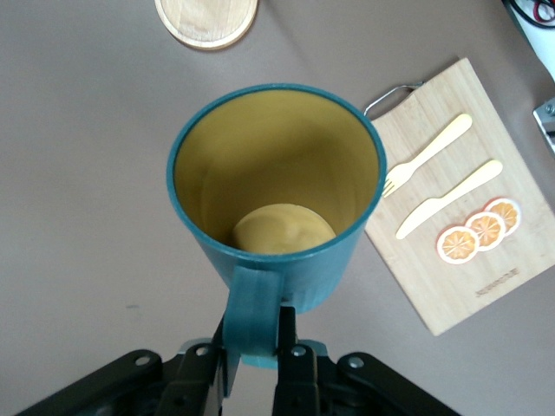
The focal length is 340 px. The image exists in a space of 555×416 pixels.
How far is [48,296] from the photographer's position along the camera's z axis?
20.10 inches

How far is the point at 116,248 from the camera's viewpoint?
1.644 ft

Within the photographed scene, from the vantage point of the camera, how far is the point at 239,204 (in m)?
0.20

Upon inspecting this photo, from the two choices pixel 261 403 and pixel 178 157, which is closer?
pixel 178 157

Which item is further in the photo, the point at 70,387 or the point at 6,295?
the point at 6,295

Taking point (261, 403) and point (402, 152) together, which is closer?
point (402, 152)

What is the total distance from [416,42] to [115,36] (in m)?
0.42

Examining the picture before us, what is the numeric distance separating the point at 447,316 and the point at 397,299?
0.270 feet

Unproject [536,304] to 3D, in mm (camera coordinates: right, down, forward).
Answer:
(401, 145, 521)

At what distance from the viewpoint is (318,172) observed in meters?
0.18

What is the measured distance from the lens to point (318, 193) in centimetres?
19.3

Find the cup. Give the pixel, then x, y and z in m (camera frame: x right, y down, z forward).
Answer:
[278,172], at (-0.001, -0.021, 0.186)

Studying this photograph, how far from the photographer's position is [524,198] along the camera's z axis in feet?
1.59

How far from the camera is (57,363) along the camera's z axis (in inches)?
20.73

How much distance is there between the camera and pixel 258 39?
462 millimetres

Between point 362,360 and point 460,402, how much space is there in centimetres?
57.6

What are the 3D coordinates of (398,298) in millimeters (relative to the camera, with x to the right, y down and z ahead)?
(183, 135, 519)

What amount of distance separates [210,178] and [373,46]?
40.7cm
